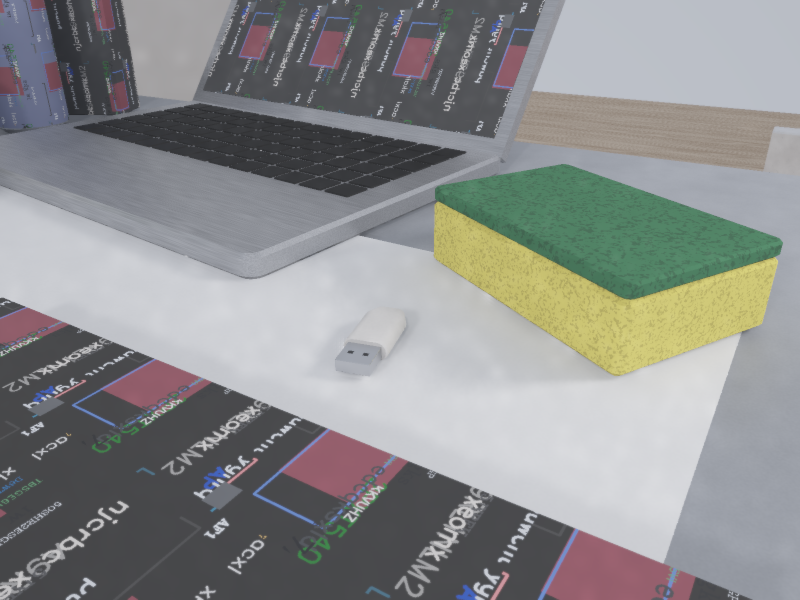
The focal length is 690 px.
Depth comparison between point [320, 458] and the plug seen at [371, 341]: which is farther? Reply in plain English. the plug seen at [371, 341]
Compare the laptop seen at [301, 128] with the sponge seen at [605, 262]: which one is closer to the camera? Reply in plain English. Looks like the sponge.
If I'm looking through this camera, how far away is point [530, 114]? Reply in plain English. Its depth is about 3.991 meters.
Is the separation between point [189, 275] and the camera under 0.7 meters? Write 1 for yes and 0 for no. 1
How far off is the sponge seen at [605, 262] from the laptop seen at [301, 128]? Reply in plain English. My estimate is 0.319 meters.
Tell me how far it is between point [189, 275] and point [282, 14]. Reply in plain English. I get 0.340 meters.
